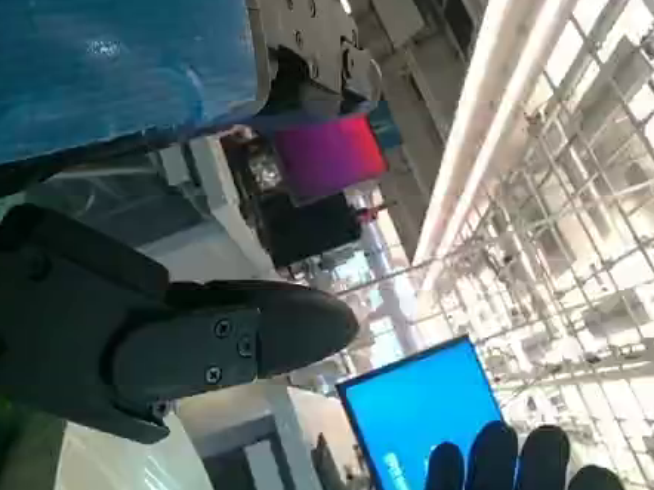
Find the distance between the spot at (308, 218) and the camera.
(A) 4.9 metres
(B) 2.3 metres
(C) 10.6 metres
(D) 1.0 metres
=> B
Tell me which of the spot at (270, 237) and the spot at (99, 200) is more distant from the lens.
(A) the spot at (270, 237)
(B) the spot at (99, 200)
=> A
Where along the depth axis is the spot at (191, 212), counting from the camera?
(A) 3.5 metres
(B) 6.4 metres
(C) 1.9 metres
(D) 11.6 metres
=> C
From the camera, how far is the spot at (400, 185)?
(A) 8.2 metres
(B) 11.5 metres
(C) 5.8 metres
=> C
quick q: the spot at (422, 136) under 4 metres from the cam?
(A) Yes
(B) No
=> B
